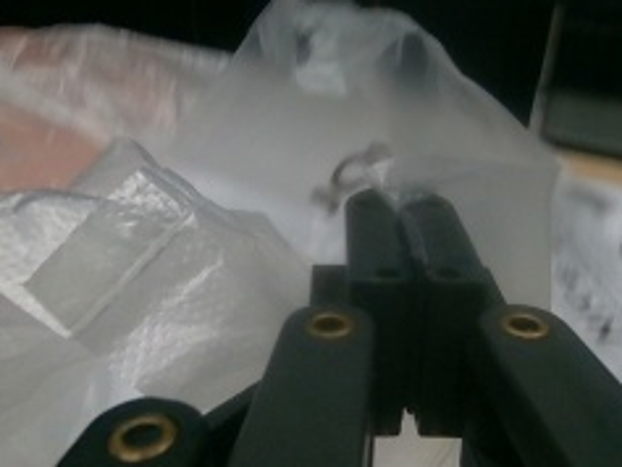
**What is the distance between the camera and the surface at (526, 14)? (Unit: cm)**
156.9 centimetres.

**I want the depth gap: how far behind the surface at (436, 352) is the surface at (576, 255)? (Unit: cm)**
25.3 centimetres.

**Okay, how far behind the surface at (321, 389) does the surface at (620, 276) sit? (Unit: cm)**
25.0 centimetres.

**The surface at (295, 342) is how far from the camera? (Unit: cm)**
6.9 centimetres.

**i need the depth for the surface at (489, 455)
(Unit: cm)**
7.1 centimetres.

